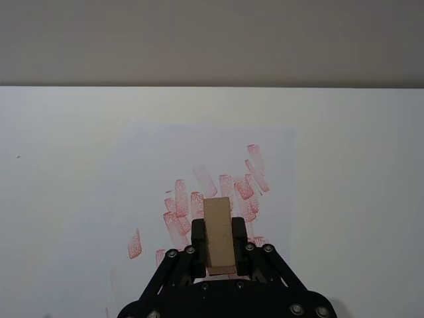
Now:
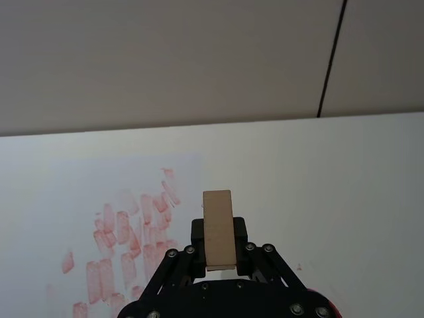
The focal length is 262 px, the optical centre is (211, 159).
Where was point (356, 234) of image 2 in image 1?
out of view
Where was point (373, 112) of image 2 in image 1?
out of view
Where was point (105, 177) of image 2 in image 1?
[177, 150]
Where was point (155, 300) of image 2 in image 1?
on the gripper
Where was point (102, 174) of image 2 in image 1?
[173, 145]
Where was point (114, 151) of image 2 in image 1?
[187, 120]
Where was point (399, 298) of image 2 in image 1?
out of view
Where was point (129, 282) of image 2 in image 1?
hidden
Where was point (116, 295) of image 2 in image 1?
hidden
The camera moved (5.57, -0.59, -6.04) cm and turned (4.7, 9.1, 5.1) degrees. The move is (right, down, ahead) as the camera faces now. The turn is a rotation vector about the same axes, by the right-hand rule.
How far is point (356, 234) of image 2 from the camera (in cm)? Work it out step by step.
Match in image 1: out of view, so can't triangulate
Depth ≈ 26.3 cm
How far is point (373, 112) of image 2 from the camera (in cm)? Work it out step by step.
Match in image 1: out of view, so can't triangulate
Depth ≈ 36.8 cm
